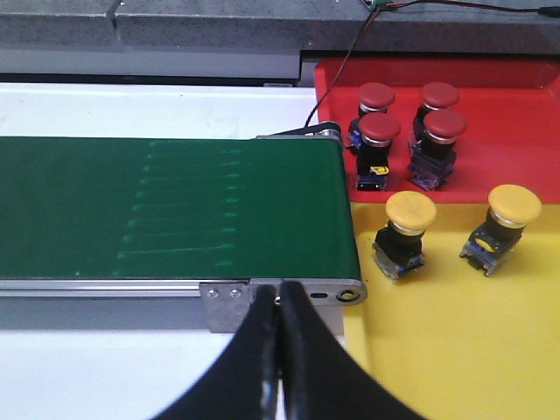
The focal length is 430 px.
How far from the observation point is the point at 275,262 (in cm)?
30.2

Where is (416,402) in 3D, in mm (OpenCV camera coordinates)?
(98, 142, 303)

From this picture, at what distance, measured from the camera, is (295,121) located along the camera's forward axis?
52.8 cm

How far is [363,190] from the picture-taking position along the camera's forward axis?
0.435 meters

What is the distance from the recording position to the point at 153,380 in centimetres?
31.6

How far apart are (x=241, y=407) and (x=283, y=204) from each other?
0.912 ft

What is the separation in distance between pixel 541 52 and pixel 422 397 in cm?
44.5

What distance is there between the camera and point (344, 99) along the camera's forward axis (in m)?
0.557

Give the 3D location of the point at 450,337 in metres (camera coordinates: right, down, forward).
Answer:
(0.134, 0.106, 0.335)

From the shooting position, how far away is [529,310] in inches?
13.80

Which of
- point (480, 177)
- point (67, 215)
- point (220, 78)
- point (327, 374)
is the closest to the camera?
point (327, 374)

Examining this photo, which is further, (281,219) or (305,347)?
(281,219)

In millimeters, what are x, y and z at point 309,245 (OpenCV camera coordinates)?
(23, 33, 312)

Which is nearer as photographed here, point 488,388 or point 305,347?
point 305,347

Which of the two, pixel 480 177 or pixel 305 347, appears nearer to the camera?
pixel 305 347

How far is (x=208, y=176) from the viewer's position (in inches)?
14.14

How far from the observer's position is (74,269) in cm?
29.6

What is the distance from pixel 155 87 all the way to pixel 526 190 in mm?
450

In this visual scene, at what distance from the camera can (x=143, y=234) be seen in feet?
1.042

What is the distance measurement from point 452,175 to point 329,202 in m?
0.188

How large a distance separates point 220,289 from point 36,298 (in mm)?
131

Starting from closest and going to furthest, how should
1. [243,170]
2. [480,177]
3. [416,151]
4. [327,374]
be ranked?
[327,374], [243,170], [416,151], [480,177]

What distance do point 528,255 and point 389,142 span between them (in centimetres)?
16.0
